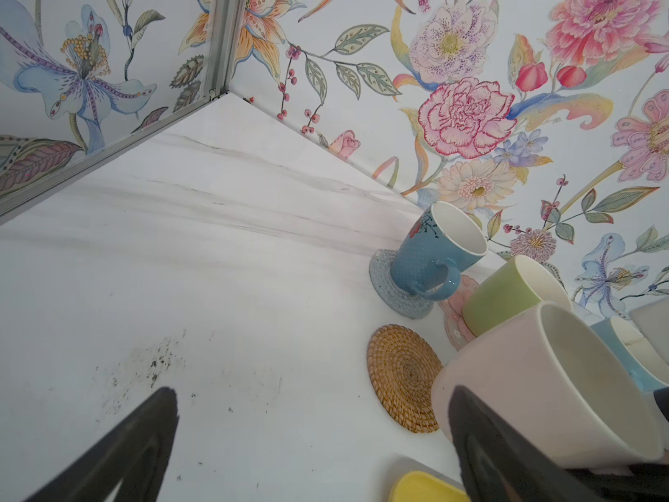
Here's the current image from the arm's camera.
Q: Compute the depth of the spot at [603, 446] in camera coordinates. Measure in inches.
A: Around 5.9 in.
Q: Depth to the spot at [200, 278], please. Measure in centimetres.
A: The camera is 27.5 cm from the spot at [200, 278].
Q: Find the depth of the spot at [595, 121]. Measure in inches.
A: 19.3 in from the camera.
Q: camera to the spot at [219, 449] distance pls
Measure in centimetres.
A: It's 20.7 cm away.
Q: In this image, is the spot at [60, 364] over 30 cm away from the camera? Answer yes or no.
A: no
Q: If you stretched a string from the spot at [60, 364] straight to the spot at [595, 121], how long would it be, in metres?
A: Straight line: 0.743 m.
